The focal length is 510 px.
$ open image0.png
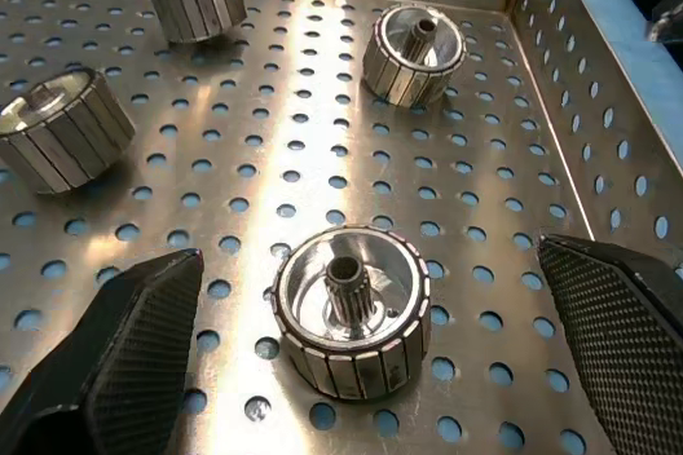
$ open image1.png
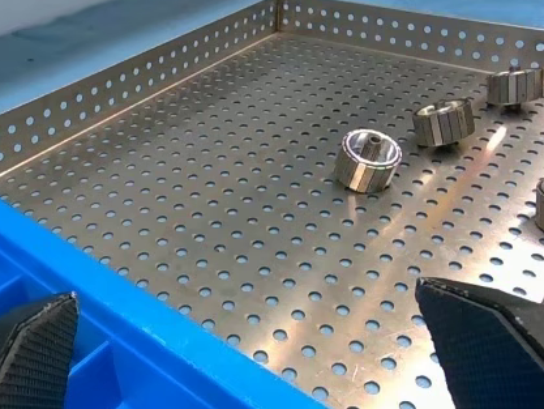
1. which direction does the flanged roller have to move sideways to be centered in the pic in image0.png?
right
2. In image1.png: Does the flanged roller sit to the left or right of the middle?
right
